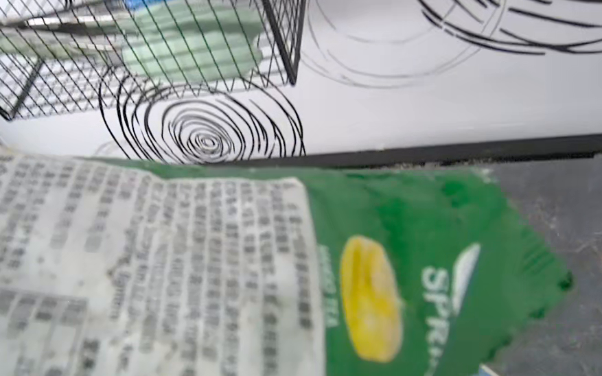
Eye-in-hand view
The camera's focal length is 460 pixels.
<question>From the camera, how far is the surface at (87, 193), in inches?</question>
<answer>2.6 inches</answer>
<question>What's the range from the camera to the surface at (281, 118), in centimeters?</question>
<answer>63.5 centimeters</answer>
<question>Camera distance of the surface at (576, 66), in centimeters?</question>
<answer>51.8 centimeters</answer>
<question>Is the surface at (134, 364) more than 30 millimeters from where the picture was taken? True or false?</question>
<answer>True</answer>
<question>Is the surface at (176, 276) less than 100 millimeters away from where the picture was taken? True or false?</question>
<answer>True</answer>
